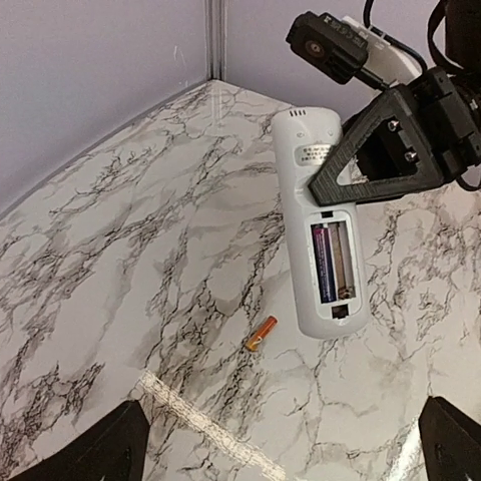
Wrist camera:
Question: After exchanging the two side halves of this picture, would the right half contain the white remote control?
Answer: No

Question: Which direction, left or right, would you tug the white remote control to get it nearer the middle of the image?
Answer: Left

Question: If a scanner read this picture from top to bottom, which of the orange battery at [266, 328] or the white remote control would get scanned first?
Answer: The white remote control

